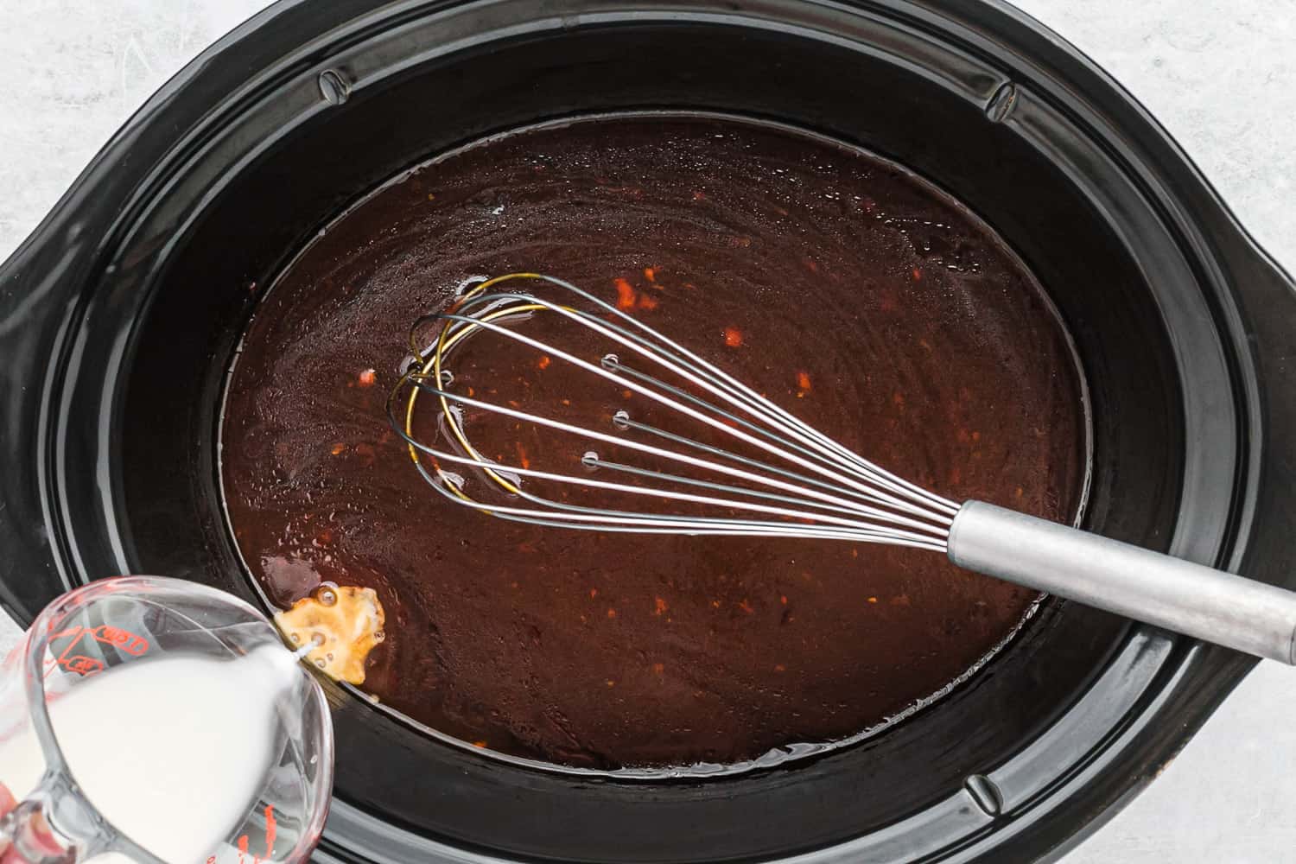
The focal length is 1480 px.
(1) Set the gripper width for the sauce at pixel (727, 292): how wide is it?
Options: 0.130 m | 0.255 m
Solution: 0.255 m
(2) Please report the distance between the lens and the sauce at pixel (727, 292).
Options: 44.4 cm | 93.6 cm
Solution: 44.4 cm
